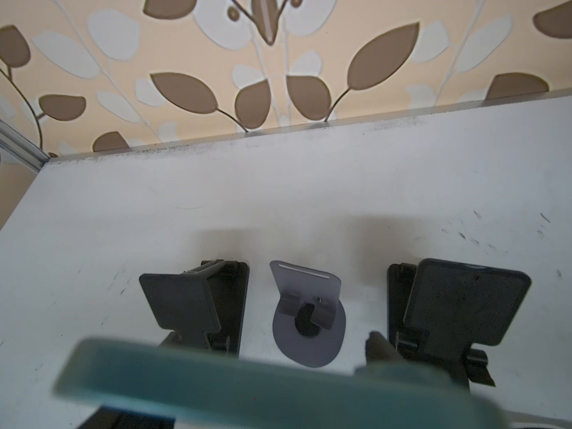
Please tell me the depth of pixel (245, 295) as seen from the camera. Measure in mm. Estimated at 311 millimeters.
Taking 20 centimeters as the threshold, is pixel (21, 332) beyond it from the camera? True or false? True.
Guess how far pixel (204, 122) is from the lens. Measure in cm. Pixel (204, 122) sits about 47.3 centimeters away.
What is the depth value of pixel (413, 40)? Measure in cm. It's about 35.8 centimeters away.
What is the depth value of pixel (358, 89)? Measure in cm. The camera is 42.0 centimeters from pixel (358, 89).
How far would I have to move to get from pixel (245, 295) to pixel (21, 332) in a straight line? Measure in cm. I'd say 33.2 centimeters.
